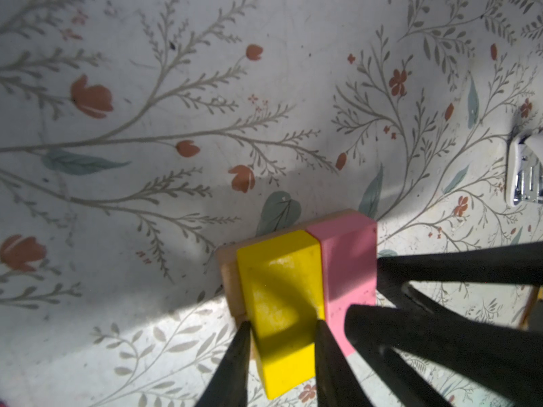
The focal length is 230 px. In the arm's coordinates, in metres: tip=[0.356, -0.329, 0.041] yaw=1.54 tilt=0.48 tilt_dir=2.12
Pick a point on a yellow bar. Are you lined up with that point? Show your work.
Yellow bar: pixel (280, 282)
Where the gripper would land: (280, 336)
Error right in the image ≈ -0.002 m
Error up in the image ≈ 0.026 m
Image right, in the arm's axes = (cos(yaw), sin(yaw)) = (cos(1.54), sin(1.54)) = (0.031, 1.000)
Image up, in the arm's axes = (-sin(yaw), cos(yaw)) = (-1.000, 0.031)
Move = error right × image right + error up × image up = -0.002 × (0.031, 1.000) + 0.026 × (-1.000, 0.031) = (-0.026, -0.001) m
Target = tip + move = (0.356, -0.329) + (-0.026, -0.001) = (0.330, -0.330) m
Length of the move = √((-0.026)² + (-0.001)²) = 0.026 m
Lined up (within 0.02 m)? 0.026 ≥ 0.02, so no
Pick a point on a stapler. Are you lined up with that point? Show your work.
Stapler: pixel (527, 176)
Where the gripper would land: (280, 336)
Error right in the image ≈ 0.214 m
Error up in the image ≈ 0.053 m
Image right, in the arm's axes = (cos(yaw), sin(yaw)) = (cos(1.54), sin(1.54)) = (0.031, 1.000)
Image up, in the arm's axes = (-sin(yaw), cos(yaw)) = (-1.000, 0.031)
Move = error right × image right + error up × image up = 0.214 × (0.031, 1.000) + 0.053 × (-1.000, 0.031) = (-0.046, 0.216) m
Target = tip + move = (0.356, -0.329) + (-0.046, 0.216) = (0.310, -0.113) m
Length of the move = √((-0.046)² + 0.216²) = 0.221 m
Lined up (within 0.02 m)? 0.221 ≥ 0.02, so no
